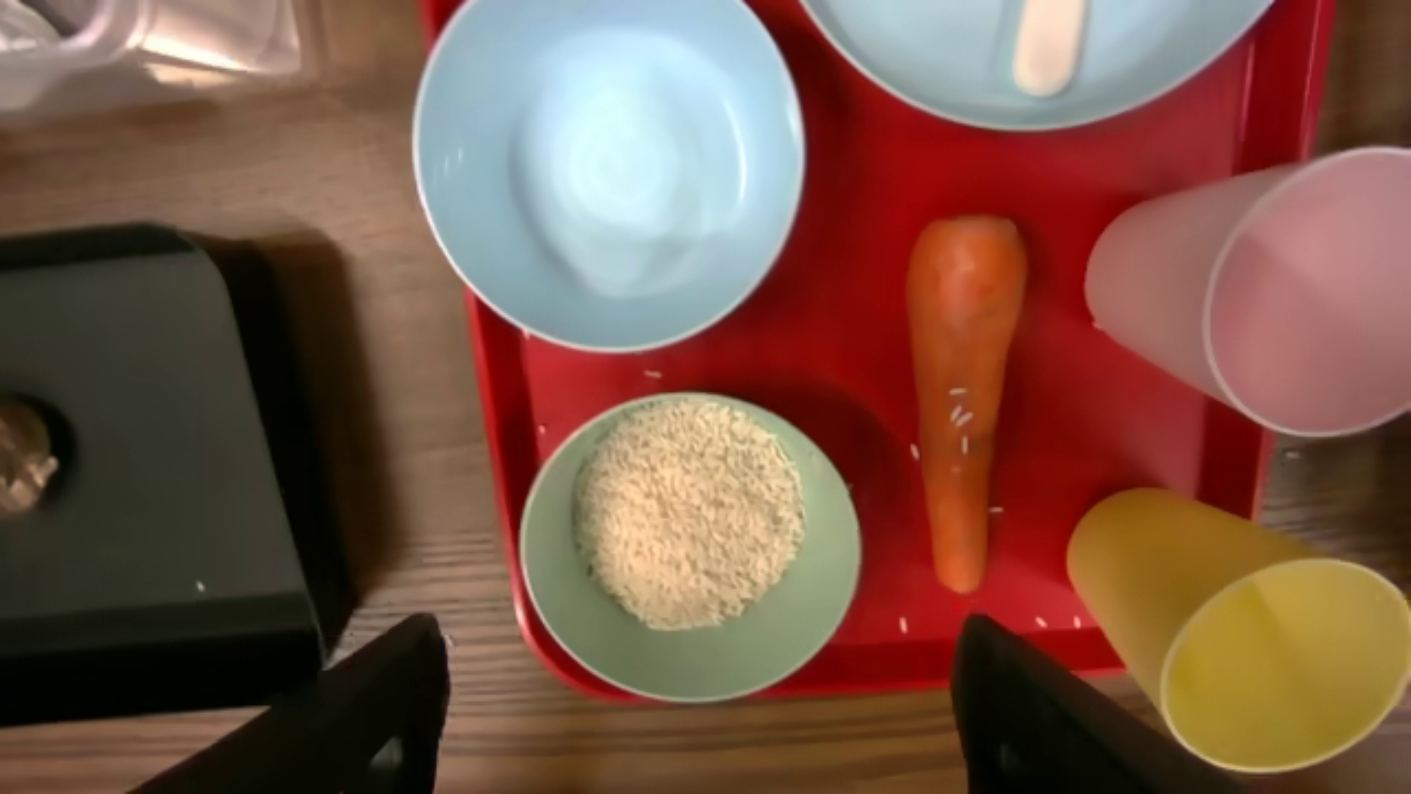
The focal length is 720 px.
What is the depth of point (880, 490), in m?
0.294
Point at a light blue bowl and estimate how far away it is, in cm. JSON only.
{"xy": [609, 131], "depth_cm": 25.8}
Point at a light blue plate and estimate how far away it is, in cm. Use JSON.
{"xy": [929, 45], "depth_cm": 24.7}
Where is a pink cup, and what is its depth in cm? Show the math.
Pixel: (1251, 267)
Edges: (1247, 175), (1247, 413)
Apparent size = 413 - 175 = 238 px
Real size ≈ 6.5 cm
Depth = focal length × real size / apparent size = 720 × 6.5 / 238 = 19.7 cm
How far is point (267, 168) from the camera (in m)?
0.267
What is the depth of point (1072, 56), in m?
0.243
